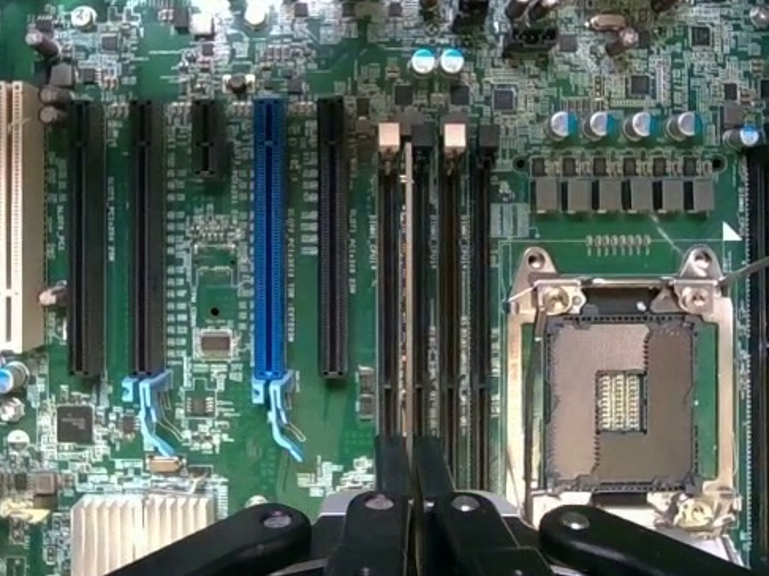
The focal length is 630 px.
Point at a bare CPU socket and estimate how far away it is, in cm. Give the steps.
Position in the image: (621, 380)
Edge pixels: (620, 317), (620, 491)
Apparent size = 491 - 317 = 174 px
Actual size ≈ 5.8 cm
Distance from the camera = focal length * actual size / apparent size = 630 * 5.8 / 174 = 21.0 cm
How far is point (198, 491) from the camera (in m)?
0.207
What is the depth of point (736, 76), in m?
0.208
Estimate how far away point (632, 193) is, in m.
0.202
